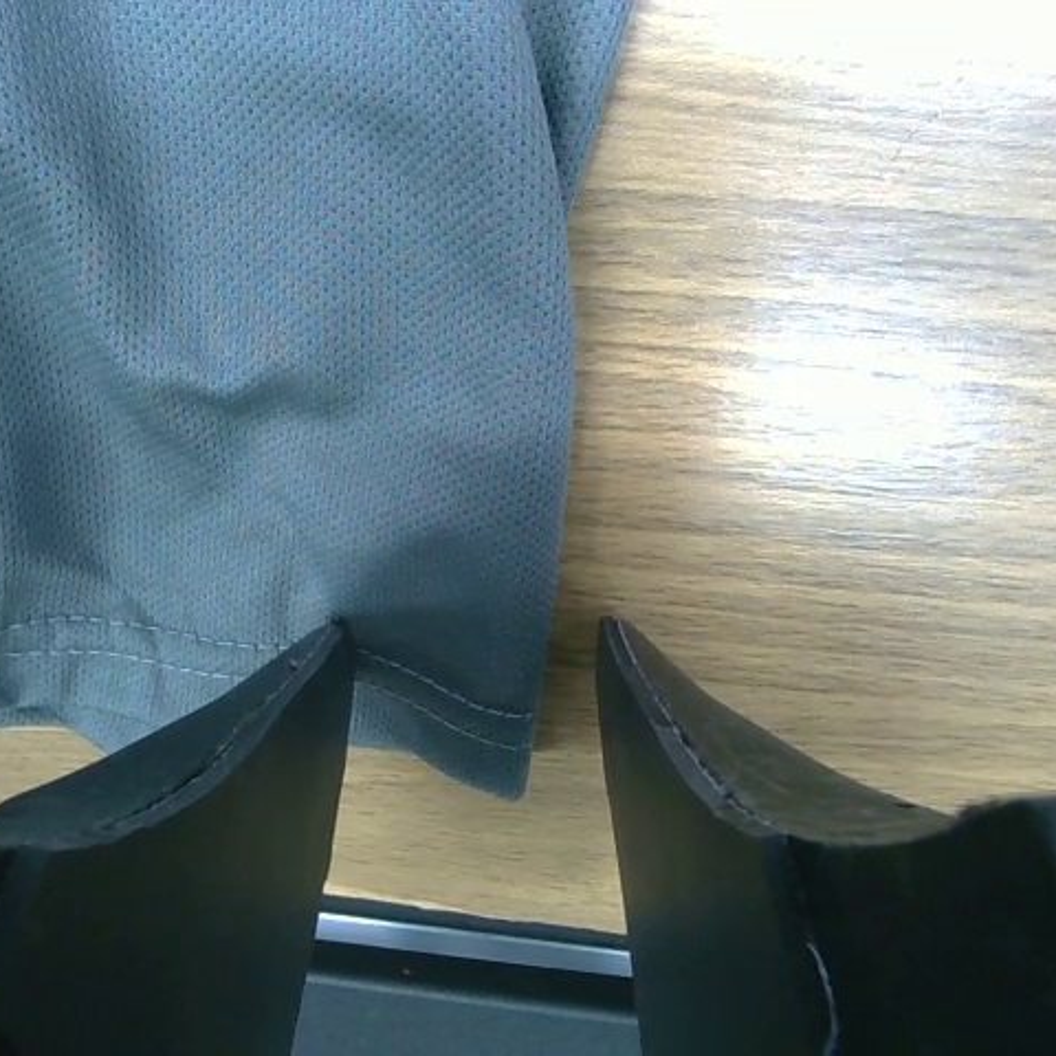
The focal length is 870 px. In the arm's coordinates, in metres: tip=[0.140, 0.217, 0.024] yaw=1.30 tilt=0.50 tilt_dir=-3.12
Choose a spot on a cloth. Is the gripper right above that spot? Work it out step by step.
Cloth: pixel (181, 291)
Where the gripper would land: (471, 646)
Offset right in the image ≈ -0.038 m
Offset up in the image ≈ 0.060 m
Image right, in the arm's axes = (cos(yaw), sin(yaw)) = (cos(1.30), sin(1.30)) = (0.267, 0.964)
Image up, in the arm's axes = (-sin(yaw), cos(yaw)) = (-0.964, 0.267)
Move = offset right × image right + offset up × image up = -0.038 × (0.267, 0.964) + 0.060 × (-0.964, 0.267) = (-0.068, -0.021) m
Target = tip + move = (0.140, 0.217) + (-0.068, -0.021) = (0.072, 0.196) m
Distance to move = √((-0.068)² + (-0.021)²) = 0.071 m
Lined up (within 0.02 m)? 0.071 ≥ 0.02, so no
